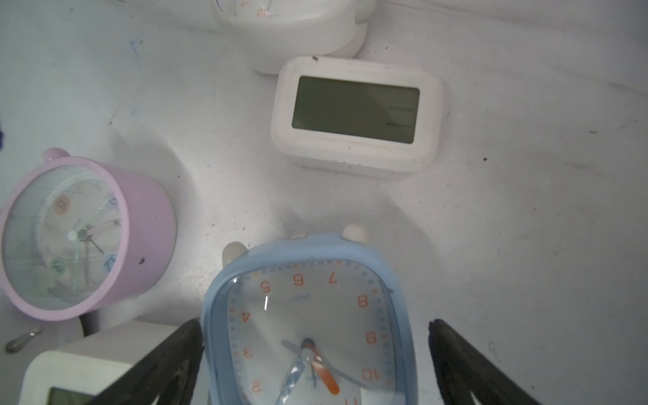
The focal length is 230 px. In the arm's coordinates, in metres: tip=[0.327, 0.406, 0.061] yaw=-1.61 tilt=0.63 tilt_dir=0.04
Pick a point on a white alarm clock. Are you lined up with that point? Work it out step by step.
White alarm clock: at (356, 113)
Where the gripper would land, going straight down: (318, 323)
Gap right in the image: about 0.019 m
Gap up in the image: about 0.100 m
Image right, in the arm's axes = (cos(yaw), sin(yaw)) = (cos(-1.61), sin(-1.61)) = (-0.039, -0.999)
Image up, in the arm's axes = (-sin(yaw), cos(yaw)) = (0.999, -0.039)
Move = gap right * image right + gap up * image up = 0.019 * (-0.039, -0.999) + 0.100 * (0.999, -0.039) = (0.099, -0.023) m
New position = tip + move = (0.327, 0.406) + (0.099, -0.023) = (0.426, 0.383) m
Distance to move = sqrt(0.099^2 + (-0.023)^2) = 0.102 m
Lined up (within 0.02 m)? 0.102 >= 0.02, so no
